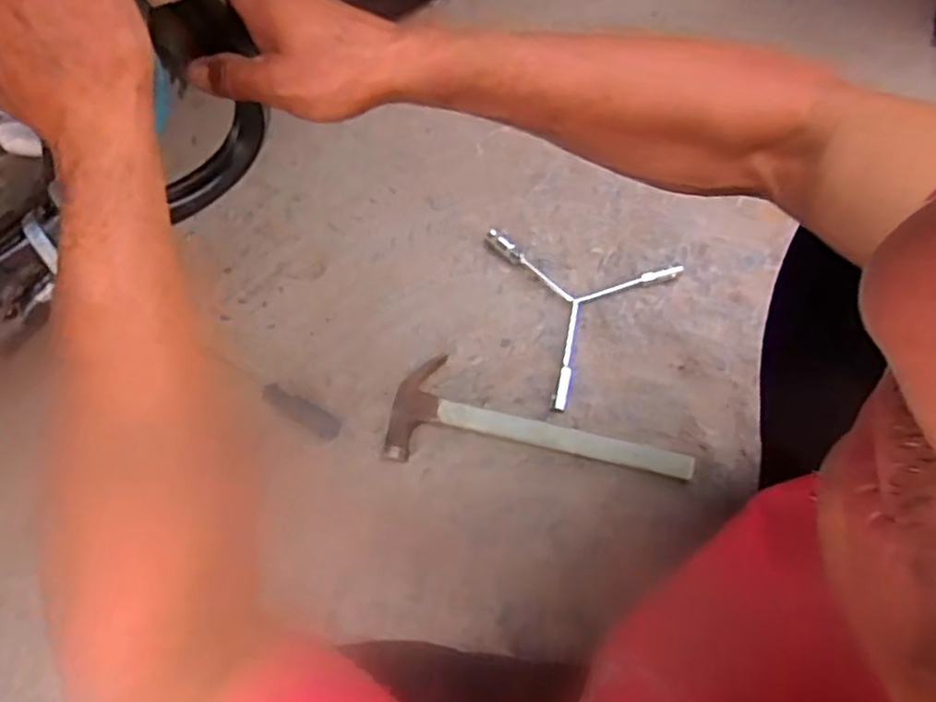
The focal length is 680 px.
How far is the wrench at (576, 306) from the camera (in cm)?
81.6
